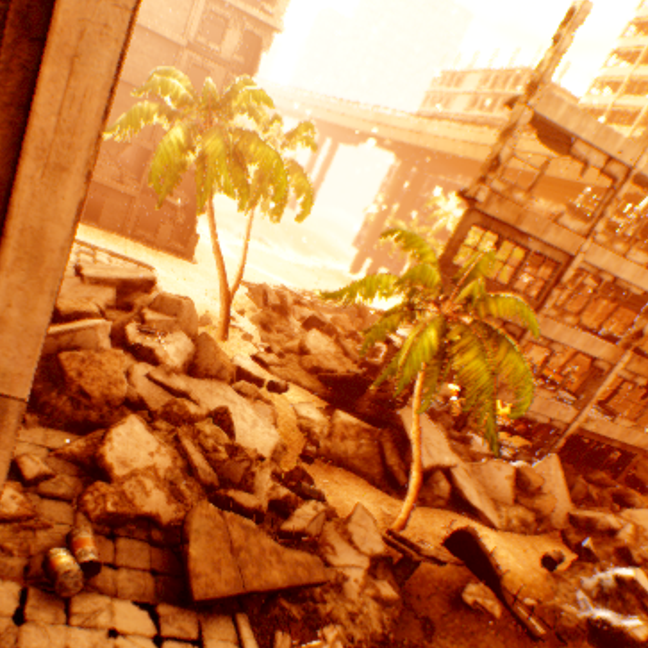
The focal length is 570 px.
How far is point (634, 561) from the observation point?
881 inches

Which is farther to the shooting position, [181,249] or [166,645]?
[181,249]

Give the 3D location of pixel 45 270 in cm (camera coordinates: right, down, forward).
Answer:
(-143, -27, 281)

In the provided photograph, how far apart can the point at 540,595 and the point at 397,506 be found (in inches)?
200

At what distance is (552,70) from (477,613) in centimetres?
1657

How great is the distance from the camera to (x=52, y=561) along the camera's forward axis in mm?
9179

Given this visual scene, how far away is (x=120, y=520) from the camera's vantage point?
11.5 m

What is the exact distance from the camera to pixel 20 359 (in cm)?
291

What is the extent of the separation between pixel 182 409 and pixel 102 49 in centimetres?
1352

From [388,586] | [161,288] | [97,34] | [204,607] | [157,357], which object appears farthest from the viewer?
[161,288]

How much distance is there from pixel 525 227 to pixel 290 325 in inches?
514

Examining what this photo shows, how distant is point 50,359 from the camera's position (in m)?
14.5

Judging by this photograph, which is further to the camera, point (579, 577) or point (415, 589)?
point (579, 577)

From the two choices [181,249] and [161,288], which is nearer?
[161,288]

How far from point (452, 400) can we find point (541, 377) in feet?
14.7

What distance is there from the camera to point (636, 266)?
24.6 meters

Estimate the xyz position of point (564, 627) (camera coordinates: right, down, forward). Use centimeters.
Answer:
(702, 905, 1716)

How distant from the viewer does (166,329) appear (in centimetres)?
1935

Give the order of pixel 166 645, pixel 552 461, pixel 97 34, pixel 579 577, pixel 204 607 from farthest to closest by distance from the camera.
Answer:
pixel 552 461 → pixel 579 577 → pixel 204 607 → pixel 166 645 → pixel 97 34

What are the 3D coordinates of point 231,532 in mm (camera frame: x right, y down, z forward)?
(-2006, 4527, 11682)

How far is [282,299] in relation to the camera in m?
39.0

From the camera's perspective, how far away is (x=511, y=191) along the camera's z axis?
21.8m

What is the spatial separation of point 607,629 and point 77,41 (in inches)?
789
